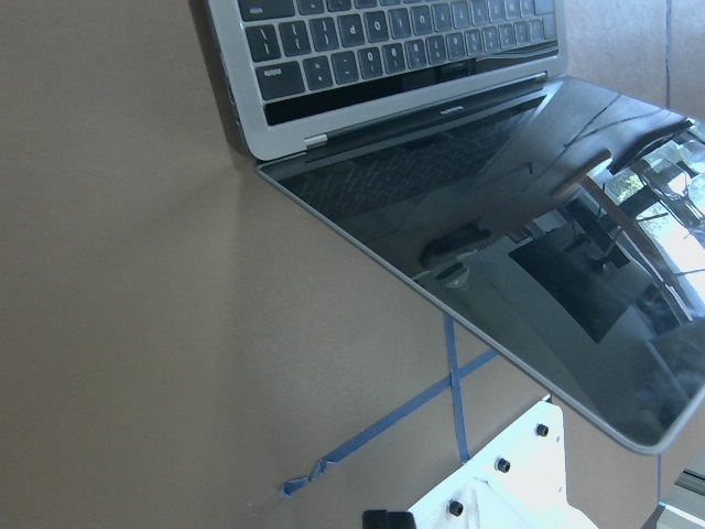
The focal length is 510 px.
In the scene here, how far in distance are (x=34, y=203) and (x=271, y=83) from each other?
0.121m

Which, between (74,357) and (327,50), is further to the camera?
(327,50)

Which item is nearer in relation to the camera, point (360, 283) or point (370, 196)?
point (370, 196)

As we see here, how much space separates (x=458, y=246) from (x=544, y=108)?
0.194 meters

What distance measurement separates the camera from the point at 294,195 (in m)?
0.241

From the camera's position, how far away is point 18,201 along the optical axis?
20.3 centimetres

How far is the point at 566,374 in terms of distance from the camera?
0.164 meters

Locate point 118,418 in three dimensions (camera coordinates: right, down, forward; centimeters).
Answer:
(-11.0, 7.1, 23.9)

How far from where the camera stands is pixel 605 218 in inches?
9.58

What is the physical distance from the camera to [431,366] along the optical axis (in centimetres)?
37.8

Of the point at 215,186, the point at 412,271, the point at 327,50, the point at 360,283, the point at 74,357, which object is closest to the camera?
the point at 412,271

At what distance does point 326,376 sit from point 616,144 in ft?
0.745

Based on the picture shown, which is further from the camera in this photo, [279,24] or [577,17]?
[577,17]

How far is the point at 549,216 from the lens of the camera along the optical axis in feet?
0.794

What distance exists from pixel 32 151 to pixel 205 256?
0.086 metres

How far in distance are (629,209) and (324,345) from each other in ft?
0.594

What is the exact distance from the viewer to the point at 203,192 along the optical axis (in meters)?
0.250

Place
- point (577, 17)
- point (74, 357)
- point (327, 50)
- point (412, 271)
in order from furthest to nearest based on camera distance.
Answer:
point (577, 17)
point (327, 50)
point (74, 357)
point (412, 271)

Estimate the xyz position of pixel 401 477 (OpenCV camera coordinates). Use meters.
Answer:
(0.035, 0.153, 0.374)

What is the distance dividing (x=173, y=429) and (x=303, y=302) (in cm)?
9.5

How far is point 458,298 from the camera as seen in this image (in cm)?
19.0

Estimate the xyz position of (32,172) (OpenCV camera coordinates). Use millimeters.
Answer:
(-128, -38, 205)

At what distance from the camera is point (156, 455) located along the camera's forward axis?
0.254m
